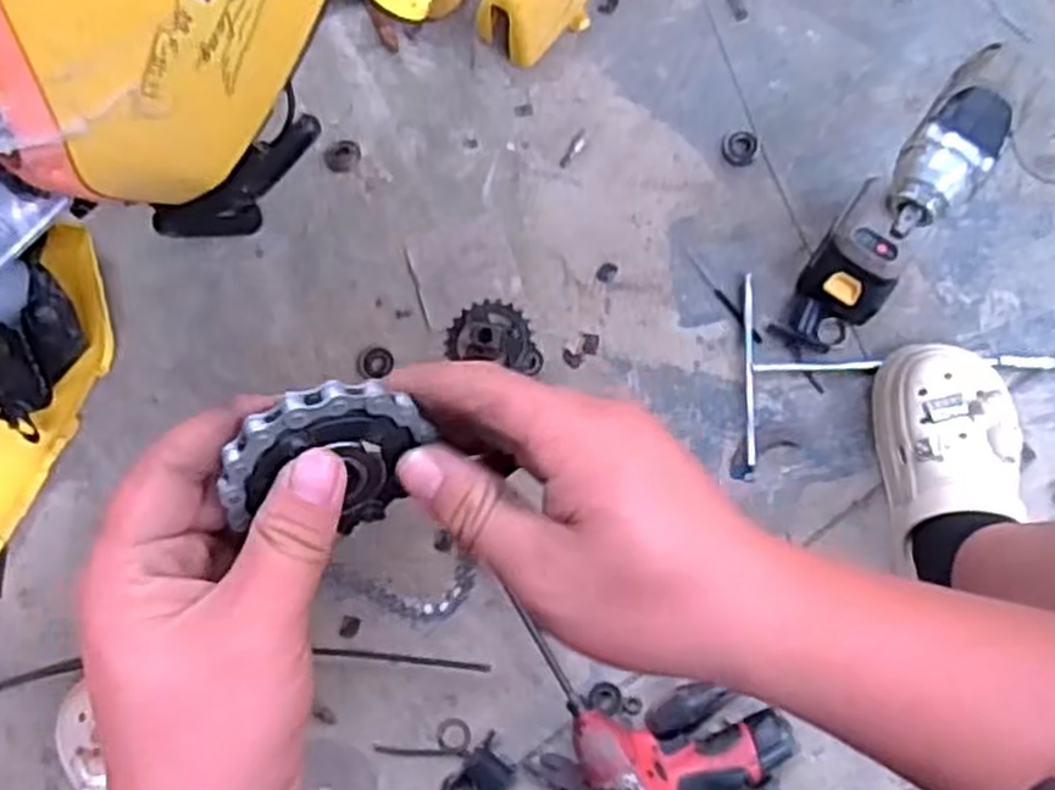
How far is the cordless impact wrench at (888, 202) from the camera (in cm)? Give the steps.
Edge pixels: (1017, 56), (788, 340)
Actual size across the line of sight ≈ 30.8 cm
Size in the image = √((1017 - 788)² + (340 - 56)²) = 365 px
Focal length ≈ 900 px
Depth = focal length · actual size / size in the image = 900 · 30.8 / 365 = 75.9 cm
